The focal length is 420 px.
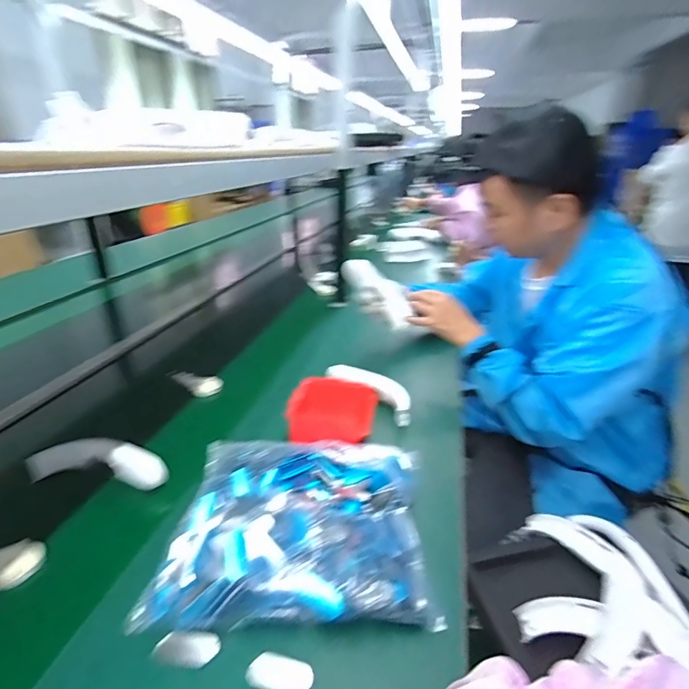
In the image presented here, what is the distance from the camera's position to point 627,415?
76.4 cm

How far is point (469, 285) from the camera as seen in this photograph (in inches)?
42.04

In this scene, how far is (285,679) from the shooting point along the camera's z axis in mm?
392

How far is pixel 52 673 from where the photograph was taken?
39.8 centimetres

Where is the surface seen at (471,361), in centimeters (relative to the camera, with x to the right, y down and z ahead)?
(24.6, 3.4, 81.2)

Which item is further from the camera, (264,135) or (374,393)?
(264,135)

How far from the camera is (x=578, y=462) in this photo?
0.839m

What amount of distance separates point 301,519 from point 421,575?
0.504 feet

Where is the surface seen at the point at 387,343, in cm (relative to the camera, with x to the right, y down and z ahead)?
(11.5, -0.3, 110.7)

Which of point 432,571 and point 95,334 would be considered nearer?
point 432,571

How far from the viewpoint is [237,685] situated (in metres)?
0.392

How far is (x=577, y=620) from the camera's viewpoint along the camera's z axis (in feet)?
1.795

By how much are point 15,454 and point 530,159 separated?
1.843 metres

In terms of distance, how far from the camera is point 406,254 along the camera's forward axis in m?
1.780

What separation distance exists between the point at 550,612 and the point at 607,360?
15.37 inches

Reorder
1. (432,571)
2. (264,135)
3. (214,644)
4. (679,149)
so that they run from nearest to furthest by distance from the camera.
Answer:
(214,644) < (432,571) < (264,135) < (679,149)

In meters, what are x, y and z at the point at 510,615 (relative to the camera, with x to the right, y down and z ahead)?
(0.230, 0.376, 0.580)

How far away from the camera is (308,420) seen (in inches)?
26.88

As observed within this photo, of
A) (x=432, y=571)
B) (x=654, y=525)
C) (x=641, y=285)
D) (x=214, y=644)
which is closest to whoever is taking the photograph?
(x=214, y=644)

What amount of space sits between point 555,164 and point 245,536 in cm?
70.9

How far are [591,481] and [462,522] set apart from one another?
0.459 metres

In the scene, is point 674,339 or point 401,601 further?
point 674,339

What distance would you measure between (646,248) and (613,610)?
1.787 ft
